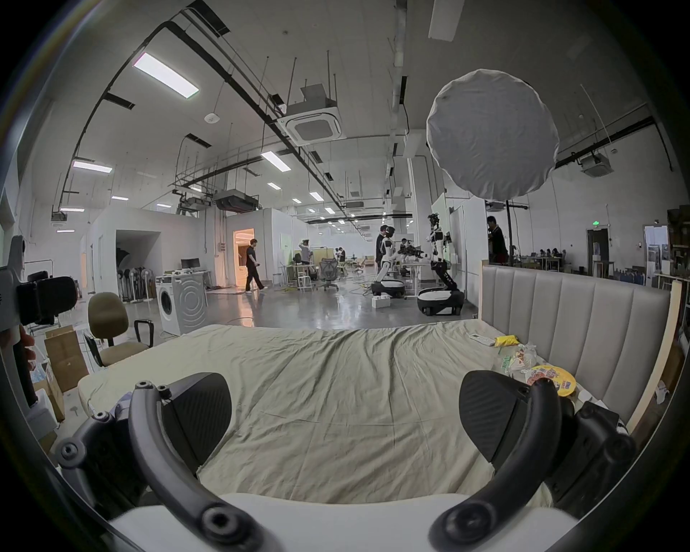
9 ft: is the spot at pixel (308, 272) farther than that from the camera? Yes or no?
yes
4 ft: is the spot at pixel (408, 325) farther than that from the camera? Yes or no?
yes
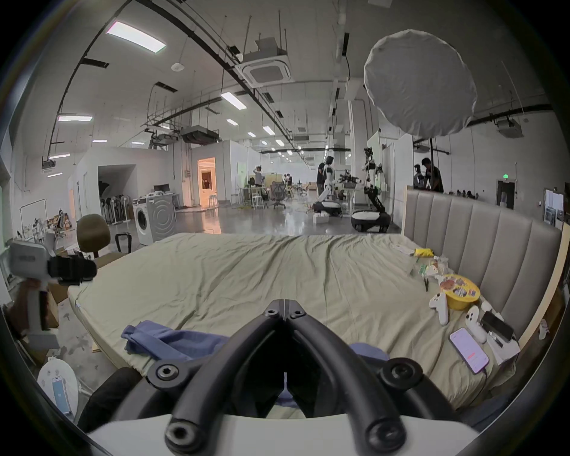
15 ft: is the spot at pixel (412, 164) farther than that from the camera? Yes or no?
no
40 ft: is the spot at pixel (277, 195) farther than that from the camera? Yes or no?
no
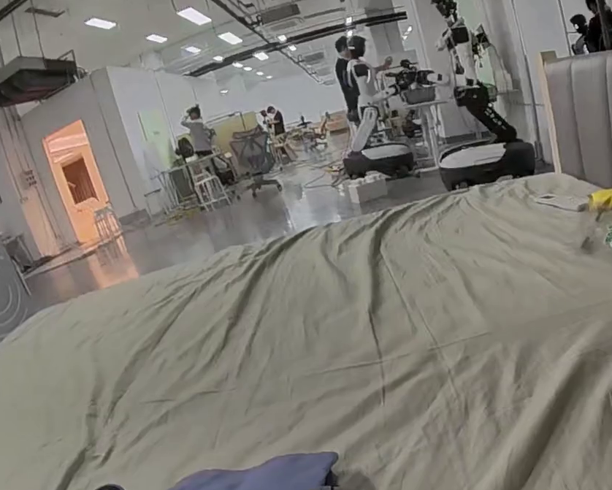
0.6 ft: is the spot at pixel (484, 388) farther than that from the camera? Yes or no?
yes
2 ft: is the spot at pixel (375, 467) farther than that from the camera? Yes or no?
no
